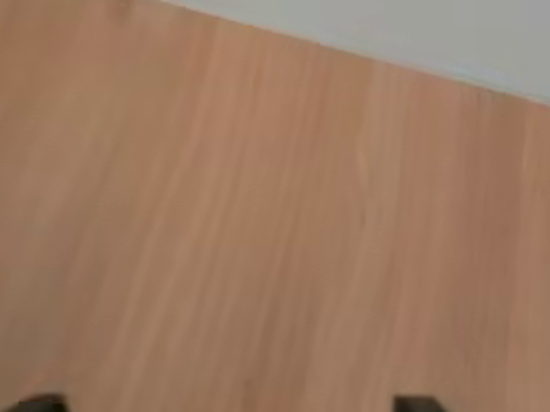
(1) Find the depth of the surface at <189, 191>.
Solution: approximately 366 millimetres
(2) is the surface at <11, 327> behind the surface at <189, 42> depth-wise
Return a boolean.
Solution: false
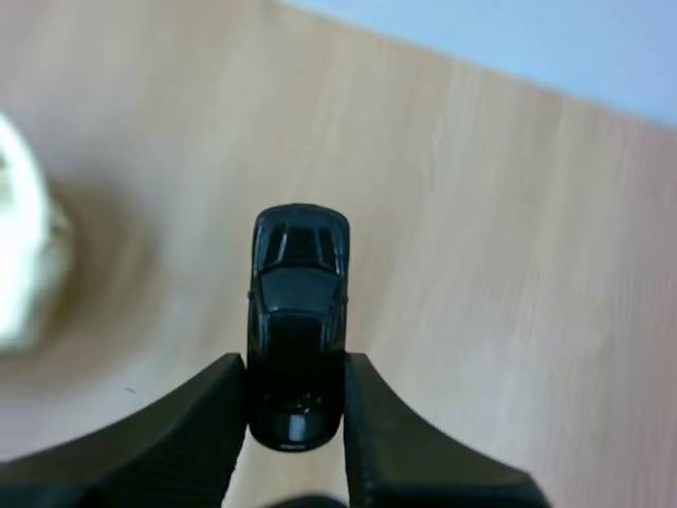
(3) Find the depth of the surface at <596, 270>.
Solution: approximately 258 millimetres
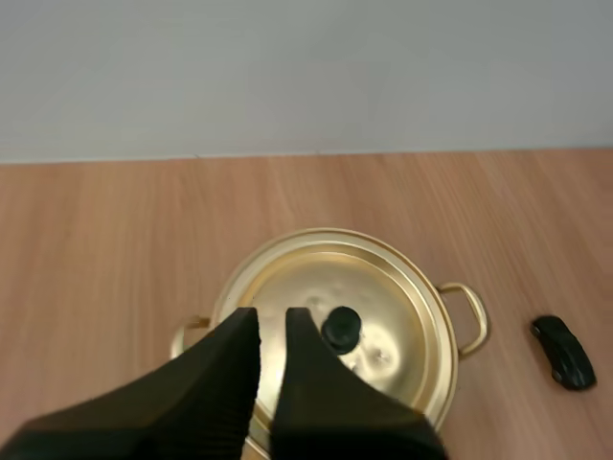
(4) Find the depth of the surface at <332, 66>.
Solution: approximately 339 millimetres
